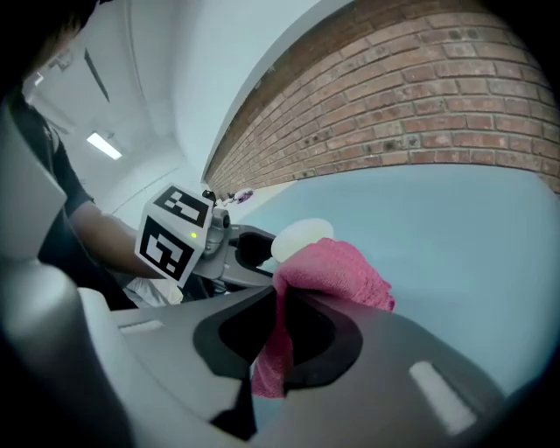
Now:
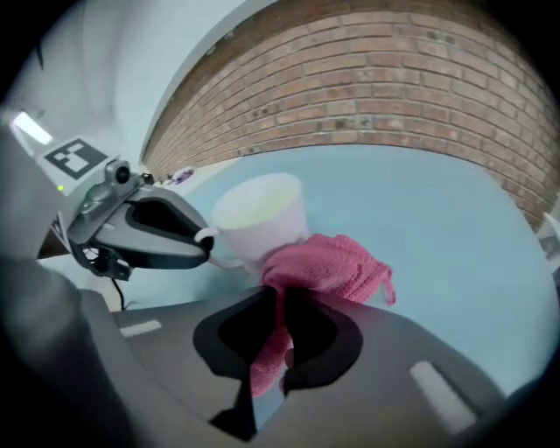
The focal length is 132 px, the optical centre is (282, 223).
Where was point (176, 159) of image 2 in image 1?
[236, 180]
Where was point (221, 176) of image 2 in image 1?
[279, 199]
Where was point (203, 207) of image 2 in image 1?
[266, 228]
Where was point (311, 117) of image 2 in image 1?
[360, 141]
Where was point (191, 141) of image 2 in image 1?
[249, 165]
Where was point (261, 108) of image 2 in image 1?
[311, 136]
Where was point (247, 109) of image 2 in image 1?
[299, 137]
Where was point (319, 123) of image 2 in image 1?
[369, 146]
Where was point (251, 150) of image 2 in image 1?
[305, 174]
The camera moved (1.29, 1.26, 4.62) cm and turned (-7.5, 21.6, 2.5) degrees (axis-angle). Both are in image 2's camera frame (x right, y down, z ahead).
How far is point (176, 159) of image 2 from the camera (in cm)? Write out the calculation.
In image 1: (236, 180)
Lens distortion: too large to triangulate
Depth by eye: about 121.8 cm
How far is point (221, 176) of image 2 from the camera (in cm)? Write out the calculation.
In image 1: (279, 199)
Lens distortion: small
With the camera's turn undone = (279, 199) rotated by (7.5, -21.6, -2.5) degrees = (223, 179)
Shift in y = 179 - 176 = 3 px, too small to triangulate
Depth by eye: about 54.3 cm
